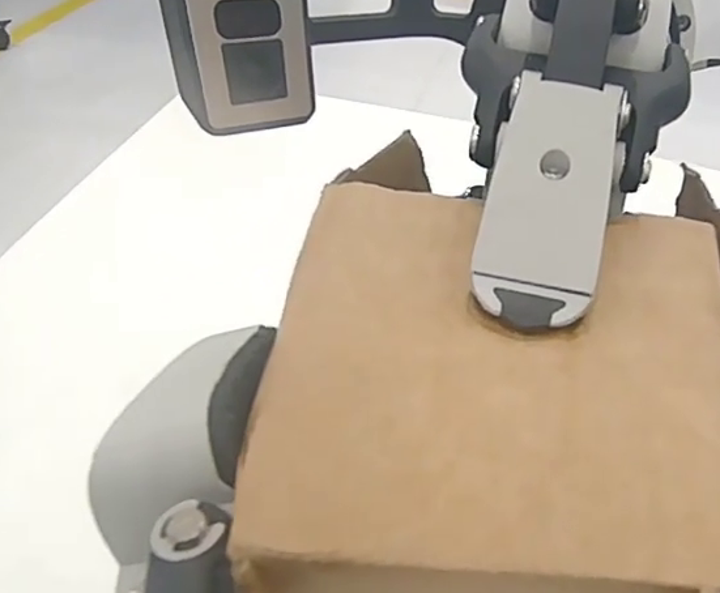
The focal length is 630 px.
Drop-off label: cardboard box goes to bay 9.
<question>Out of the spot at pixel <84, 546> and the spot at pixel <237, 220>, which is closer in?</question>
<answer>spot at pixel <84, 546></answer>
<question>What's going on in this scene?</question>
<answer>A robotic gripper with grey fingers is holding a brown cardboard box above a white surface. Torn or open flaps stick up at the box's far side. A grey floor with a yellow line shows in the top left corner.</answer>
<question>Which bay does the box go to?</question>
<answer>The box goes to bay 9.</answer>
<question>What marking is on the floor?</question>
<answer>A yellow line</answer>
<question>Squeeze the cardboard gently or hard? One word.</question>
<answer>Gently</answer>
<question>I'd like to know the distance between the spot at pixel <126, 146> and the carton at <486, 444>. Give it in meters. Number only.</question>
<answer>0.549</answer>
